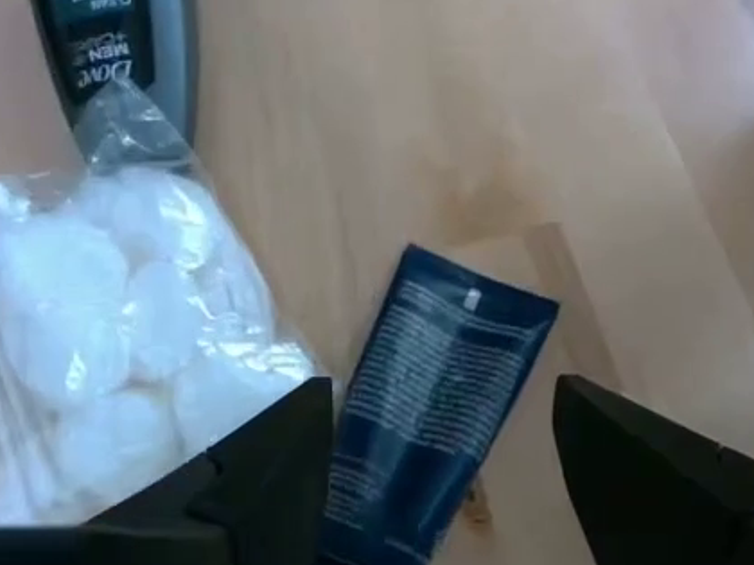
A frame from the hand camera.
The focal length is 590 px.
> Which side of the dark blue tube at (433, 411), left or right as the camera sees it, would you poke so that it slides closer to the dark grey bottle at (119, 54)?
Right.
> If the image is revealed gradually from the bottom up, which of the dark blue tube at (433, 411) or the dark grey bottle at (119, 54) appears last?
The dark grey bottle.
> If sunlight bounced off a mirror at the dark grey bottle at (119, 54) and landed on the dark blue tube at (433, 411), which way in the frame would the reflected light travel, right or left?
Right.
